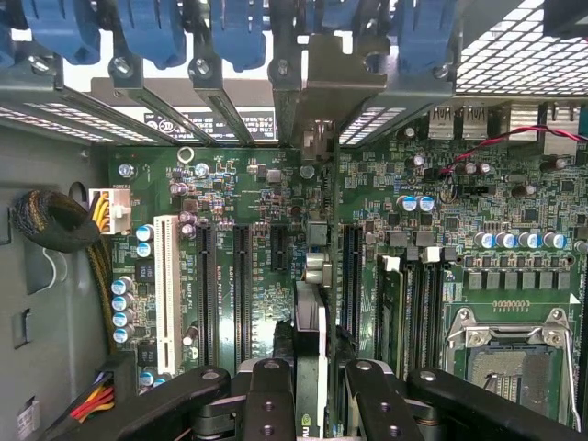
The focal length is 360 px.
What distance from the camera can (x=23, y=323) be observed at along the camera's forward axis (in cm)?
14.7

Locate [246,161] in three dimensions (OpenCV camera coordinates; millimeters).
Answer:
(-26, -35, 200)

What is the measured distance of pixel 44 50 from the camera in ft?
0.291

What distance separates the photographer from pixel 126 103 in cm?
11.5

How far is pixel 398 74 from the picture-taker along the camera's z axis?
0.091 m

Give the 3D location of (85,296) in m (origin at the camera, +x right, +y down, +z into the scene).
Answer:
(-0.110, 0.038, 0.190)

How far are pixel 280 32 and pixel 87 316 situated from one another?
0.579 feet

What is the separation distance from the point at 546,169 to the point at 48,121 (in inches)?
9.47

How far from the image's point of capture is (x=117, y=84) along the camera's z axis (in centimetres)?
9.2

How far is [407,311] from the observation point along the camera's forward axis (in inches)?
8.20

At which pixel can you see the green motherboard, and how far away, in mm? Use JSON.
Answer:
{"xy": [248, 194], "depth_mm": 202}

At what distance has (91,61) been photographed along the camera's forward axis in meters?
0.087

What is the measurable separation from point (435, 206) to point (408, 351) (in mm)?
86

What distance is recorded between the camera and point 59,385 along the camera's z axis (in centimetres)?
16.9

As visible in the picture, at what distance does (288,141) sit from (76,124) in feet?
0.300

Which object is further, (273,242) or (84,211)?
(273,242)

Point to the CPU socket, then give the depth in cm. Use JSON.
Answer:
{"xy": [510, 358], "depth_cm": 21.1}

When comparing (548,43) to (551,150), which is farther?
(551,150)

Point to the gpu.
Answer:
(309, 322)

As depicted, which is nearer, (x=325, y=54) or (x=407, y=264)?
(x=325, y=54)
